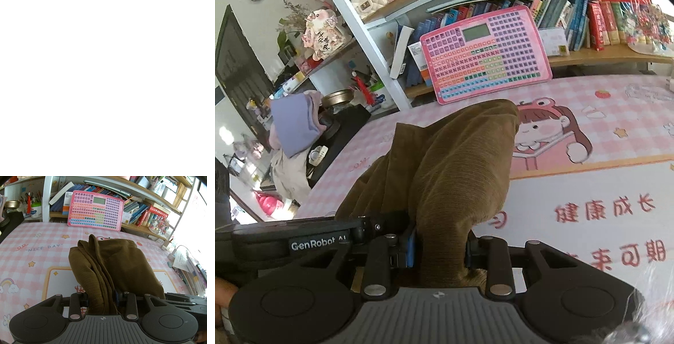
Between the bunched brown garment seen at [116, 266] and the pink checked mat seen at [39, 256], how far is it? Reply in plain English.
The actual distance between the pink checked mat seen at [39, 256] and the bunched brown garment seen at [116, 266] is close to 11 inches.
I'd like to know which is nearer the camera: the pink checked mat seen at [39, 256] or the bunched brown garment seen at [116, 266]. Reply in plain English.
Between the pink checked mat seen at [39, 256] and the bunched brown garment seen at [116, 266], the one that comes first in depth is the bunched brown garment.
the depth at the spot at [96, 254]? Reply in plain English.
The distance from the camera to the spot at [96, 254] is 6 inches.
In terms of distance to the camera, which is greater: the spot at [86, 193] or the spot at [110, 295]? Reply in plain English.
Comparing how far the spot at [86, 193] and the spot at [110, 295] are from the camera, the farther is the spot at [86, 193].
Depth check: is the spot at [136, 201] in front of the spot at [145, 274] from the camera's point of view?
No.
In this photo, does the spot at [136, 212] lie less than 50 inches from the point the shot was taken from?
Yes.
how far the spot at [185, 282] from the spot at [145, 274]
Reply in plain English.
The distance separating the spot at [185, 282] and the spot at [145, 274] is roughly 19 inches.
